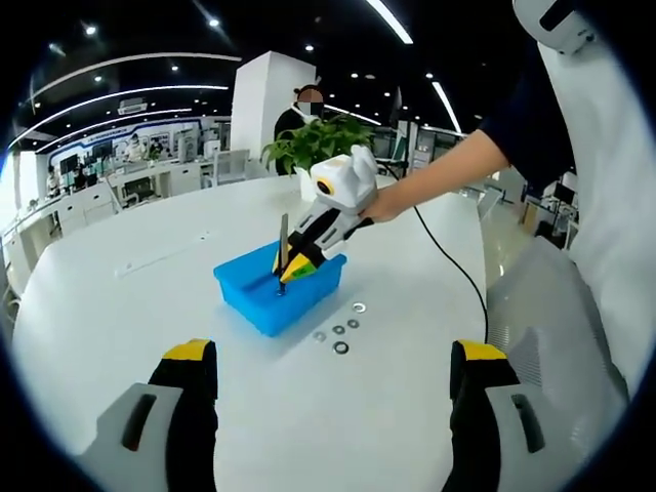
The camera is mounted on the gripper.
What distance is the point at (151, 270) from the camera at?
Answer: 31.4 cm
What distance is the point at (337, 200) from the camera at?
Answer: 27.2 cm
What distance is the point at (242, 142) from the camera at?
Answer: 305.8 cm
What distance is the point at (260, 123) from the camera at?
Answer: 269.9 cm
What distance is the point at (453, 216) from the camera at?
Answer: 84.7 cm
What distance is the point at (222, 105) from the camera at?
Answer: 427.4 cm
